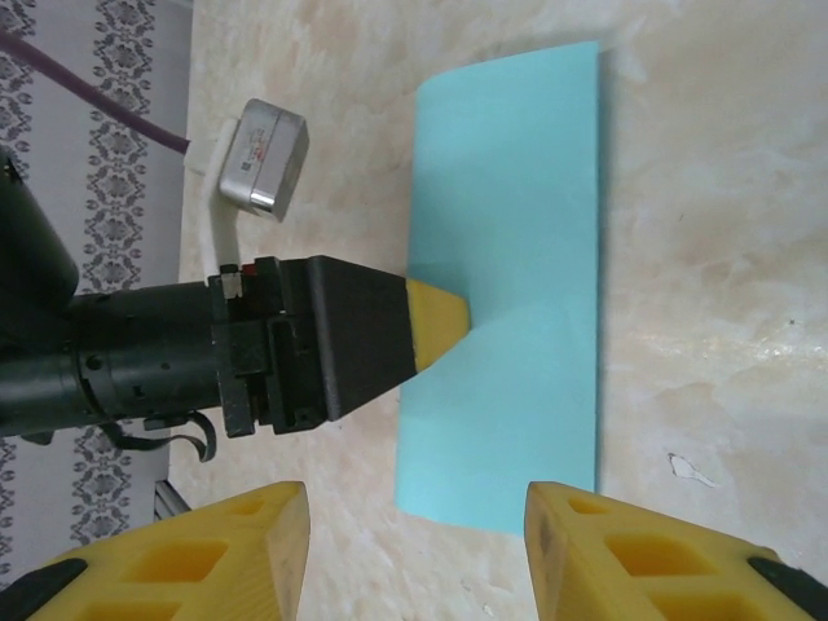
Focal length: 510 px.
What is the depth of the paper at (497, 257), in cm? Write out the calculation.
Real size ≈ 21.3 cm
Endpoints: (495, 529), (500, 60)
Size in the image = sqrt((500 - 495)^2 + (529 - 60)^2) = 469 px
Distance from the camera = focal length * real size / size in the image = 510 * 21.3 / 469 = 23.2 cm
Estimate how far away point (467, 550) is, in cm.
25.2
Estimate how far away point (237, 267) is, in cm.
19.9
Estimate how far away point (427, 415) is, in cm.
25.2
